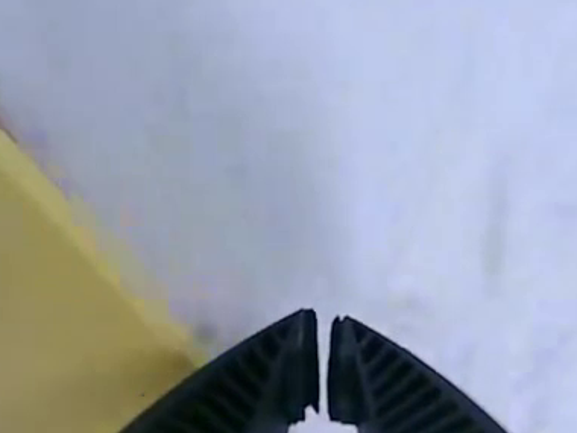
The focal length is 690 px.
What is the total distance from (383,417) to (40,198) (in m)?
0.081

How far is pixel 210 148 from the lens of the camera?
0.149 meters

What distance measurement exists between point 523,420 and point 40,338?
10.2 centimetres

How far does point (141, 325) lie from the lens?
0.139 m

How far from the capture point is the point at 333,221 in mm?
147

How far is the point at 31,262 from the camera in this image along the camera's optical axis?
140mm

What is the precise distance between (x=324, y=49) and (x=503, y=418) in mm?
88

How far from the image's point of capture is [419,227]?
0.477 feet

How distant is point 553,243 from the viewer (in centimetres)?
14.3

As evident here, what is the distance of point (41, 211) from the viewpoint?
13.9 centimetres

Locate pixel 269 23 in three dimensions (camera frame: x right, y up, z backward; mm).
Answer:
(-4, 40, -147)

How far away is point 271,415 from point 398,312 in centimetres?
4.8

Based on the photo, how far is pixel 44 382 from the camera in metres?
0.141

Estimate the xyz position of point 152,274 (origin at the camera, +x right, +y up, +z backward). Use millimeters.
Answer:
(-29, -13, -151)

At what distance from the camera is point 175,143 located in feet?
0.490

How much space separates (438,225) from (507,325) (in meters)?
0.026

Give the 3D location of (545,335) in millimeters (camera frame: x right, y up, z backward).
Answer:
(55, -25, -144)
